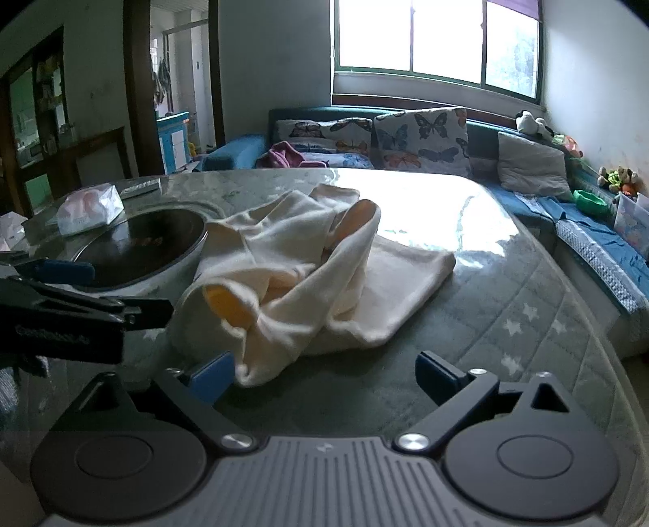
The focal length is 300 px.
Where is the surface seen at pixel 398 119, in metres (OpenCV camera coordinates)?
(0.447, -1.004, 1.627)

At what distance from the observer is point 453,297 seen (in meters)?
0.29

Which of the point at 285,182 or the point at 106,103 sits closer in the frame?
the point at 285,182

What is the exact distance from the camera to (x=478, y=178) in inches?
67.95

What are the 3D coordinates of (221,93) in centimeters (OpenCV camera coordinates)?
(-73.5, -132.5, 171.5)

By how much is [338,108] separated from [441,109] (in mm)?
669

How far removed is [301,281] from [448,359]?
0.480 feet

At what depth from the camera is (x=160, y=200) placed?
529 mm

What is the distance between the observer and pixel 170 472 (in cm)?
4.1

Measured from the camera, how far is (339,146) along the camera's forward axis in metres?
1.70

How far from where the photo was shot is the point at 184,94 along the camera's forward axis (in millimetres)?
3090

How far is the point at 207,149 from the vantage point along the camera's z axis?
142.97 inches

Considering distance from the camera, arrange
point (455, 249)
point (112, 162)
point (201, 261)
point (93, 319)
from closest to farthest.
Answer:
point (93, 319), point (201, 261), point (455, 249), point (112, 162)

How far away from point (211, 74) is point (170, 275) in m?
2.05

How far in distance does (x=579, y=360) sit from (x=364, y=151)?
1.76 metres

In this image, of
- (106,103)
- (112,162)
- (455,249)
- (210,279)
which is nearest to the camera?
(210,279)

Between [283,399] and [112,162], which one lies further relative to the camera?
[112,162]

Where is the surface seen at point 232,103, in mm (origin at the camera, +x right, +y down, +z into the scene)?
(-656, -1251, 1759)

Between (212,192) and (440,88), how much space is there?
2.46m

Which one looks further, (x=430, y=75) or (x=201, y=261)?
(x=430, y=75)

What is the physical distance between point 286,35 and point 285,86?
38.0 cm

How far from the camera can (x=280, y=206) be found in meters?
0.40

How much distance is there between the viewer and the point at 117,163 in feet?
6.27
